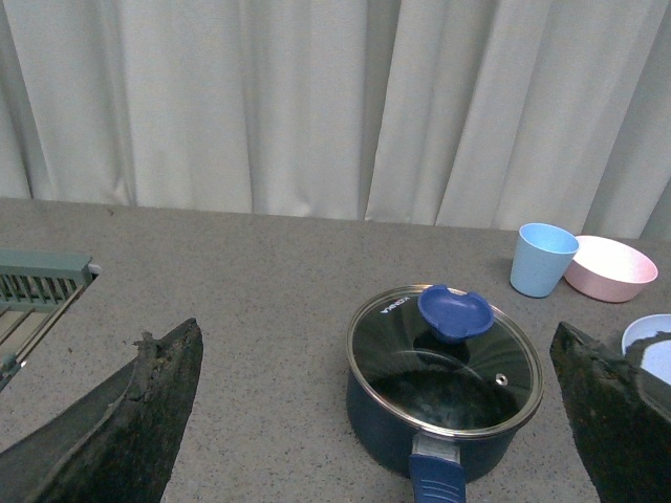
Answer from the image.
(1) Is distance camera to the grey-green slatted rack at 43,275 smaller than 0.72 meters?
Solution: Yes.
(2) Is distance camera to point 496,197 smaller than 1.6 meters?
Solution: Yes.
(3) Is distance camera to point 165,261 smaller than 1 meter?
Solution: Yes.
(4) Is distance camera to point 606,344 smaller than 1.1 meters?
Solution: Yes.
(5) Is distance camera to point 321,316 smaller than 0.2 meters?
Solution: No.
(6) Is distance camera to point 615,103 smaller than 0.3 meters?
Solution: No.
